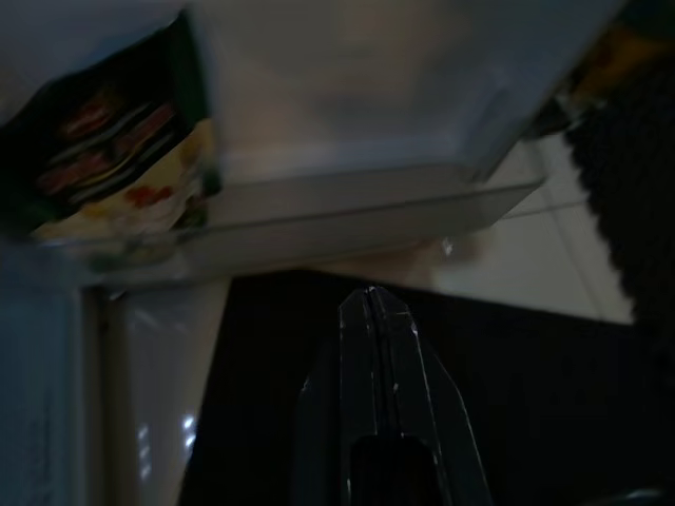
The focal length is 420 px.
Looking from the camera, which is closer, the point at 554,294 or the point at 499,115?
the point at 499,115

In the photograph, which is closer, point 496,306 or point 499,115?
point 499,115

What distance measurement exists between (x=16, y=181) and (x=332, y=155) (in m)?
0.259

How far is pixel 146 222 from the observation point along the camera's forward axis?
323 millimetres

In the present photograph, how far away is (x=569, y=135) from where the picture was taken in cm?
88.1

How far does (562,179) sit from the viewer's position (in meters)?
0.857

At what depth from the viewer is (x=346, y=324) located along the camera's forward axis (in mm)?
90

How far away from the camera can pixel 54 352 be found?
21.20 inches

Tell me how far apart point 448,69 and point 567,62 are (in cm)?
8.9

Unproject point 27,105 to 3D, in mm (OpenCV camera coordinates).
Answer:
(-156, -75, 212)

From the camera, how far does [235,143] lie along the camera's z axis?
14.47 inches

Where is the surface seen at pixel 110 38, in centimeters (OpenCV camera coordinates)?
(-13.3, -12.7, 24.6)

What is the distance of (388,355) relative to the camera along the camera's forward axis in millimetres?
78

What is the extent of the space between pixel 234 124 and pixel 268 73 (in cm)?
5.8

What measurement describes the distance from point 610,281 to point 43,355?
0.927 meters

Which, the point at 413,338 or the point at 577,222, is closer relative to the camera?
the point at 413,338

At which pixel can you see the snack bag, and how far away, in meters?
(116, 158), 0.275 meters

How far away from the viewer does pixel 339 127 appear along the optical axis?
0.386 m
